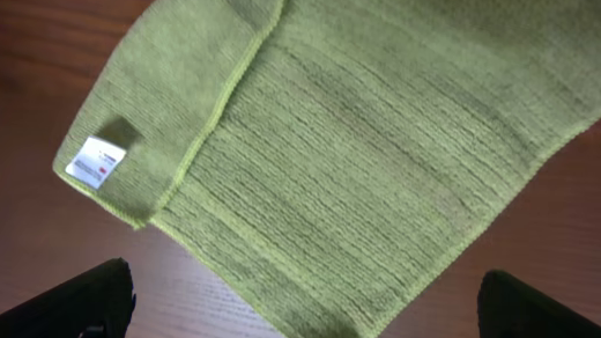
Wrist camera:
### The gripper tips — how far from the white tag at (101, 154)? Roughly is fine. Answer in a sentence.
Distance from the claw tips to the white tag at (101, 154) is estimated at 18 centimetres.

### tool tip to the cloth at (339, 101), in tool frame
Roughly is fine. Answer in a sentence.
To land the fingertips on the cloth at (339, 101), translate the gripper 2 centimetres to the right, 1 centimetre up and 14 centimetres forward.

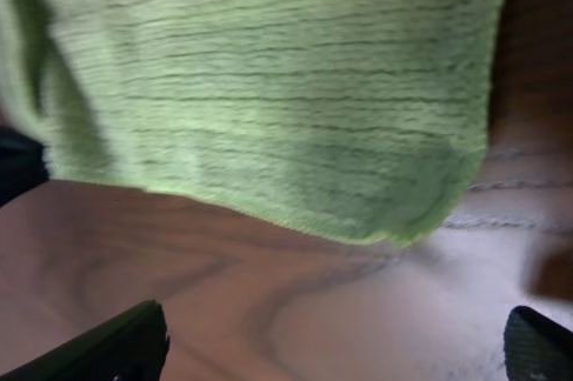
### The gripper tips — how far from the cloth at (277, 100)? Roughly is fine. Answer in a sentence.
Distance from the claw tips to the cloth at (277, 100) is estimated at 8 centimetres.

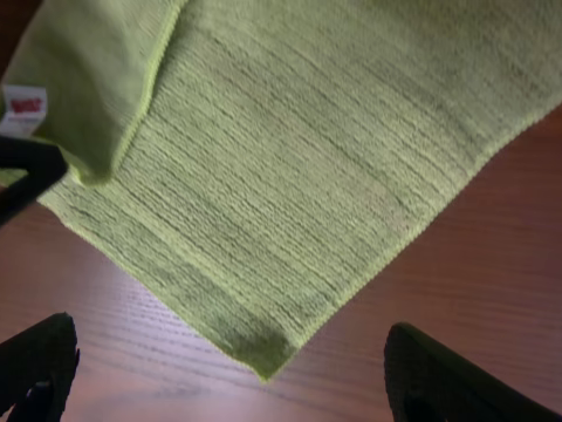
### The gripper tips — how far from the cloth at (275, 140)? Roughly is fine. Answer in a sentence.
Distance from the claw tips to the cloth at (275, 140) is estimated at 13 centimetres.

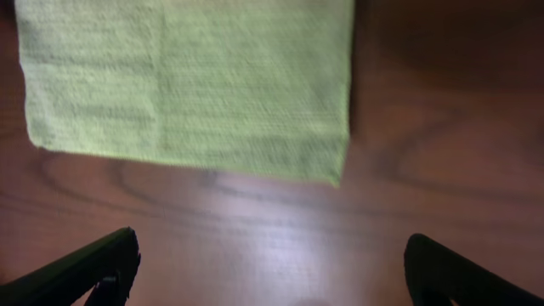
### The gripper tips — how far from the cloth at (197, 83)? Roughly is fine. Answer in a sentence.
Distance from the claw tips to the cloth at (197, 83) is estimated at 16 centimetres.

